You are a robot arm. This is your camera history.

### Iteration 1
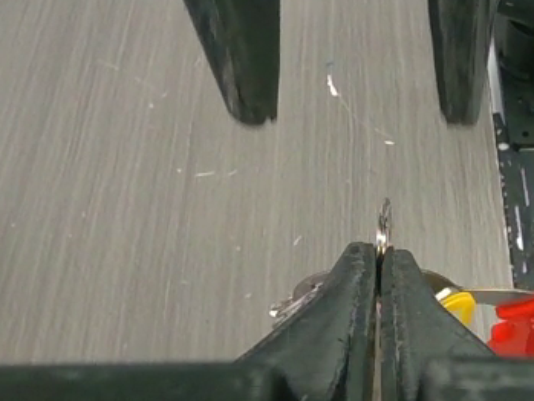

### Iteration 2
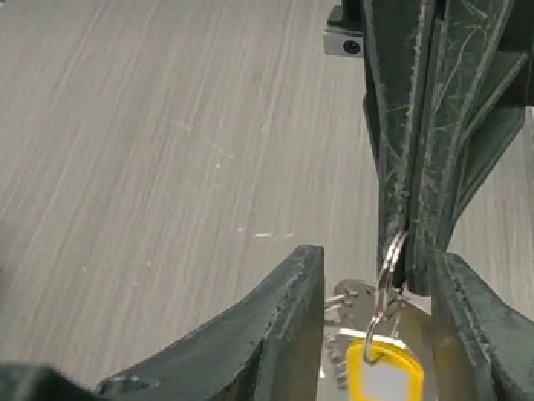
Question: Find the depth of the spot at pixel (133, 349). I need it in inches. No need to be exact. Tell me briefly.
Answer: 24 inches or so.

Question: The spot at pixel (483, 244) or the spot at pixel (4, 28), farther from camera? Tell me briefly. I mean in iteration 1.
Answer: The spot at pixel (4, 28) is further away.

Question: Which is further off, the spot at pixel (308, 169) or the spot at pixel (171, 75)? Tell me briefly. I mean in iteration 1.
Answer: The spot at pixel (171, 75) is more distant.

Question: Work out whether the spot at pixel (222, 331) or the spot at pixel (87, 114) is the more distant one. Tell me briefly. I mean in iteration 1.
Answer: The spot at pixel (87, 114) sits farther back.

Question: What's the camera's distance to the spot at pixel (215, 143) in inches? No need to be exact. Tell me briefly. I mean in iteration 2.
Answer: I'd say 29 inches.

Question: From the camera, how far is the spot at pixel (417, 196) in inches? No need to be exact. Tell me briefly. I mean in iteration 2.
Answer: Somewhere near 6 inches.

